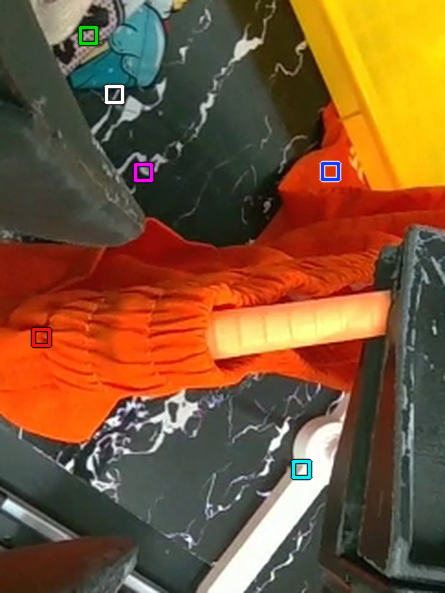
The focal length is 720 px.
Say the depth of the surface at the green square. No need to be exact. About 54 centimeters.
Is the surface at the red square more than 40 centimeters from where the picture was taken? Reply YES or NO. NO.
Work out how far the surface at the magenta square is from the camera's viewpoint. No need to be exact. About 58 centimeters.
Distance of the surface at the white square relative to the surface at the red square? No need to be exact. About 42 centimeters.
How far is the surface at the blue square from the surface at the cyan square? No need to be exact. About 25 centimeters.
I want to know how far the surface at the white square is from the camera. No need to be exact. About 57 centimeters.
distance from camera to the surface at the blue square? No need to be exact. About 61 centimeters.
